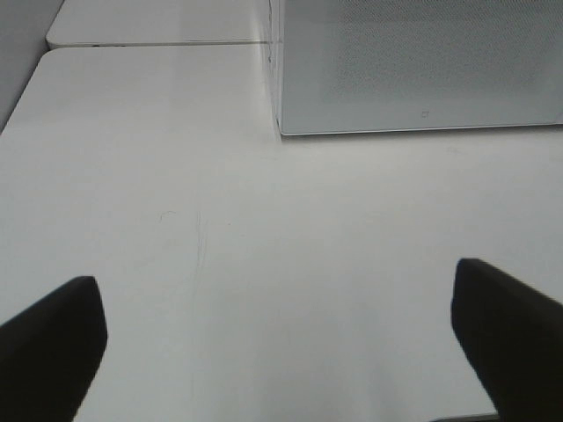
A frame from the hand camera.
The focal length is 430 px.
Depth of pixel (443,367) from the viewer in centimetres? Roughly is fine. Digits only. 37
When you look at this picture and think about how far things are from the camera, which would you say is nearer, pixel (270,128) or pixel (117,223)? pixel (117,223)
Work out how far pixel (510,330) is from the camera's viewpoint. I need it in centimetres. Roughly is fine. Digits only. 10
